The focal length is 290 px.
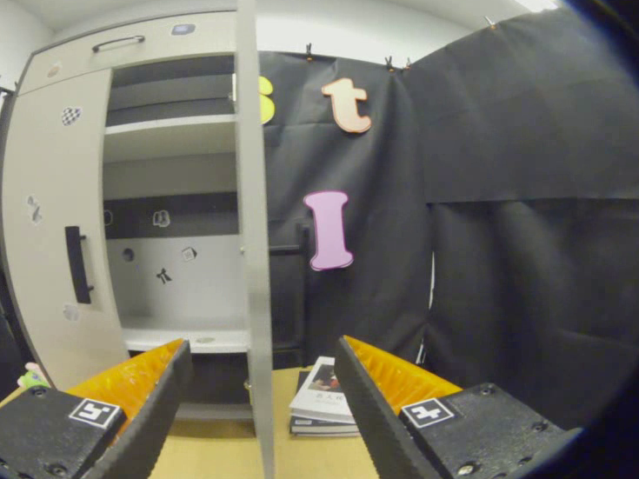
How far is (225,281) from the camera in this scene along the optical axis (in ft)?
2.26

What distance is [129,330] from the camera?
1.590ft

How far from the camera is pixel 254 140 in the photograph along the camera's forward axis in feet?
0.54

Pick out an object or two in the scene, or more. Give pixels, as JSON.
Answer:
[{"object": "small green toy", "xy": [31, 376]}]

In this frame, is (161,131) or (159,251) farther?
(159,251)

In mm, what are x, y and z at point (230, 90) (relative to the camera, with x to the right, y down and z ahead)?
(-189, -401, 545)

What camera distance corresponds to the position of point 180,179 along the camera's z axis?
60.6cm

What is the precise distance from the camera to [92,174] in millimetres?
312

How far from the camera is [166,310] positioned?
65.5 cm

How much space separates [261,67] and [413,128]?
67.8cm

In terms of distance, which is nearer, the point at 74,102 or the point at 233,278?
the point at 74,102

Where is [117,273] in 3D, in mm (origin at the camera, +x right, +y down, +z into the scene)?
(-537, 109, 601)

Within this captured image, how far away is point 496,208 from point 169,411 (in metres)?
1.01

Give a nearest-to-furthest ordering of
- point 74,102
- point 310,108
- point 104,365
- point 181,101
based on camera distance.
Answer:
1. point 74,102
2. point 104,365
3. point 181,101
4. point 310,108

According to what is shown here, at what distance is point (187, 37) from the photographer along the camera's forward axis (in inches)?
12.93

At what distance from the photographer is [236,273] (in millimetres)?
695

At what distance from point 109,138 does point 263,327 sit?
453 millimetres

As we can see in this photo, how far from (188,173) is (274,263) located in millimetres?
465
